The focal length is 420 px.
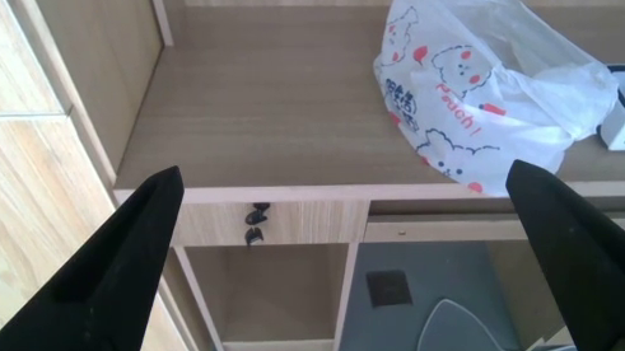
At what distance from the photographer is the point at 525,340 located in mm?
1027

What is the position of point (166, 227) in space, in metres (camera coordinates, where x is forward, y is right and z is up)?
(0.119, -0.042, -0.015)

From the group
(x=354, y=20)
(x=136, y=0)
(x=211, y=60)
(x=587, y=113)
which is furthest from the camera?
(x=354, y=20)

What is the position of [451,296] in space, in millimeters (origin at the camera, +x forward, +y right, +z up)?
(1123, 371, -327)

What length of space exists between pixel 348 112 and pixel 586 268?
20.05 inches

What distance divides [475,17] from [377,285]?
73.4 centimetres

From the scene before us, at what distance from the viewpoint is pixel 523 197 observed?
4.75 inches

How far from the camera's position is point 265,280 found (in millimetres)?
1034

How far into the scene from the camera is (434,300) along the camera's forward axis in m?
1.12

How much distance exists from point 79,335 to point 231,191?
419 millimetres

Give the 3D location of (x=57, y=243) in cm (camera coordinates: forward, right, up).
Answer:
(55.5, -34.3, -9.2)

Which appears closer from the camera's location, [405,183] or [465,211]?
[405,183]

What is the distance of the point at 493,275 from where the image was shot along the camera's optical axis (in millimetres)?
1166

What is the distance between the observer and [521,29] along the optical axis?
1.954ft

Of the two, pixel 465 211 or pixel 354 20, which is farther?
pixel 354 20

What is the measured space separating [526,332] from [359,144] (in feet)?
2.57

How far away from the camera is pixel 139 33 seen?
586 millimetres

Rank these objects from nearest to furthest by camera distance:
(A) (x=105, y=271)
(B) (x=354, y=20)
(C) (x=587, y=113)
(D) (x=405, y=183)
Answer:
(A) (x=105, y=271) < (C) (x=587, y=113) < (D) (x=405, y=183) < (B) (x=354, y=20)

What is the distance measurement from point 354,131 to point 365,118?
3.1cm

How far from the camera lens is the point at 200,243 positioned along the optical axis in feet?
1.92

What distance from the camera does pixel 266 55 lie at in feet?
2.23

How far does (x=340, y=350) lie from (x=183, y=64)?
75.9 cm
